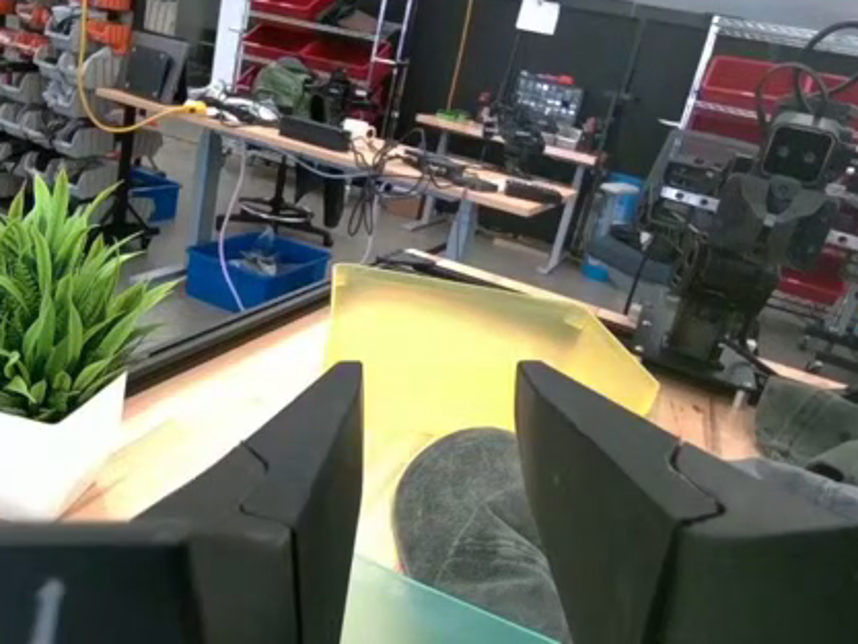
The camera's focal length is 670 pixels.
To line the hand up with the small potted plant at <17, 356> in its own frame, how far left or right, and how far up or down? Left by 0.171 m; down by 0.076 m
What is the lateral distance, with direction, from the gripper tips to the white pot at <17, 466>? Left by 0.186 m
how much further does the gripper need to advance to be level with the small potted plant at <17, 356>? 0.165 m
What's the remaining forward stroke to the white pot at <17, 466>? 0.172 m
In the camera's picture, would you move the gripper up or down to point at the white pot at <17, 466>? Down
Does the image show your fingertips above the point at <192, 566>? Yes
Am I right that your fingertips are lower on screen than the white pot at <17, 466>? No
